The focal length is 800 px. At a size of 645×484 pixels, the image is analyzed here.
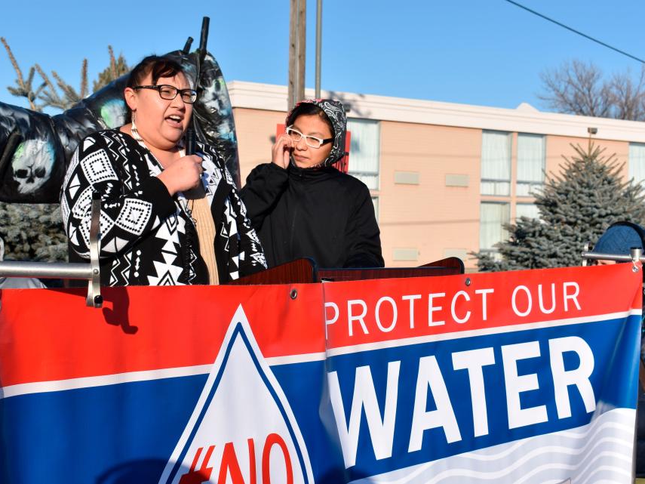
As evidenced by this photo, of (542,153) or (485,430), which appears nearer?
(485,430)

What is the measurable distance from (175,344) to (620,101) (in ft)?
173

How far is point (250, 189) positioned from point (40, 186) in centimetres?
110

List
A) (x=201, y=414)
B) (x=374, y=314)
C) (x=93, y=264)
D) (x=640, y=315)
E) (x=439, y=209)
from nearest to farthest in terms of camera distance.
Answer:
(x=93, y=264), (x=201, y=414), (x=374, y=314), (x=640, y=315), (x=439, y=209)

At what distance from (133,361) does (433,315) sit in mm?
1007

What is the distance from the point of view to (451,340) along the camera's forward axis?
2517 millimetres

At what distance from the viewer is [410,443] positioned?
2.39 m

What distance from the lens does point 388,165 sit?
2262 centimetres

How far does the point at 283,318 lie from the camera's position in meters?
2.14

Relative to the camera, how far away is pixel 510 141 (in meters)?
25.2

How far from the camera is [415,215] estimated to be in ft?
76.8

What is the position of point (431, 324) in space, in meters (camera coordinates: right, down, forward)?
(0.34, 0.25, 2.47)

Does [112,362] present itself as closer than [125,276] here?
Yes

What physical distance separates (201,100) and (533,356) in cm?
253

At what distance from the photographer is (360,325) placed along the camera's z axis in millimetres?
2298

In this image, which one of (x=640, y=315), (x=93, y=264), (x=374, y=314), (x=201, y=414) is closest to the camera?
(x=93, y=264)

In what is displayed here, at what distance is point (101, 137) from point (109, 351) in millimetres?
965

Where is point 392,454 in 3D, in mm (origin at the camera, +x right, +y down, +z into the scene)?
(206, 622, 2348)

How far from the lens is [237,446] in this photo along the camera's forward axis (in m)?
2.01

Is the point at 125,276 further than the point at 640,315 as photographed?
No

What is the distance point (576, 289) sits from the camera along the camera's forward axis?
2.90 meters

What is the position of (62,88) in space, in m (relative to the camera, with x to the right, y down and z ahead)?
(-2.83, -1.67, 8.65)

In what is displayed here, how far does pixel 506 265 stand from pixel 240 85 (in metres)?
8.52
